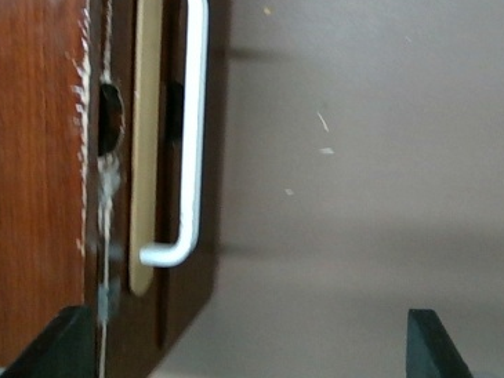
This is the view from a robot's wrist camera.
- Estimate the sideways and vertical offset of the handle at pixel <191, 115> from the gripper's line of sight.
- left 4.1 cm, up 5.3 cm
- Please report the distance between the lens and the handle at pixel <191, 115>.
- 29.2 cm
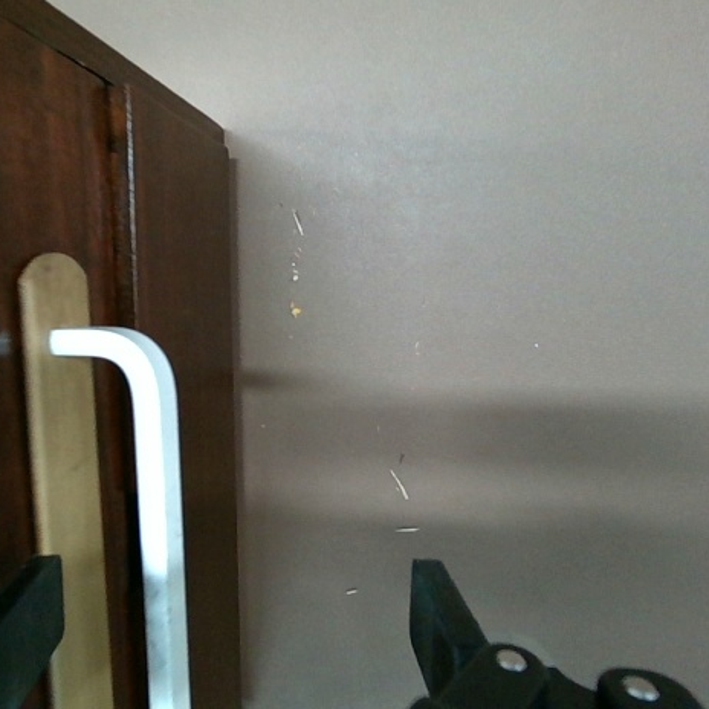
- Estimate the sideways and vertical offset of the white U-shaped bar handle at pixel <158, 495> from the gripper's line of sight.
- left 2.1 cm, up 2.3 cm
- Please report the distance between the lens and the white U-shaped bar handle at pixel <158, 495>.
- 15.8 cm
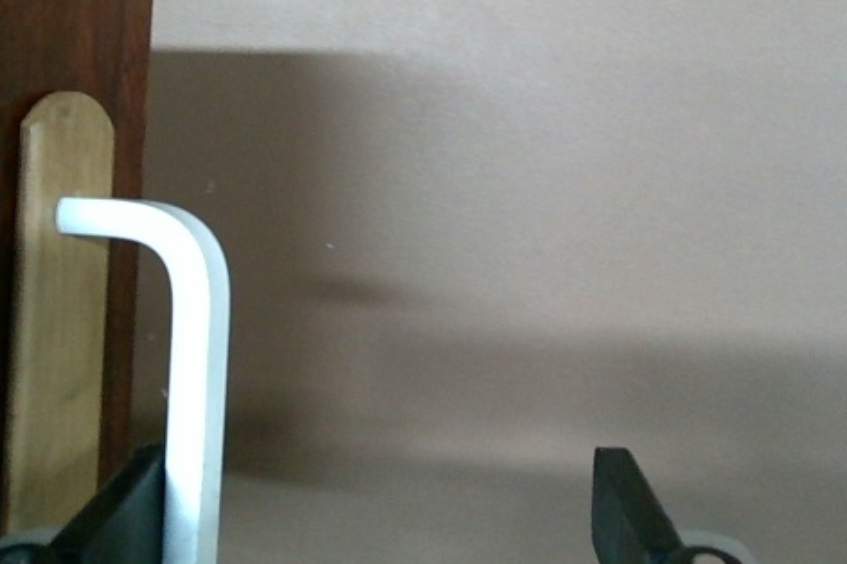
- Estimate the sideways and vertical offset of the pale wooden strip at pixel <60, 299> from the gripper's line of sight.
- left 6.9 cm, up 4.2 cm
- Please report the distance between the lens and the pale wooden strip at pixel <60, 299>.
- 14.7 cm
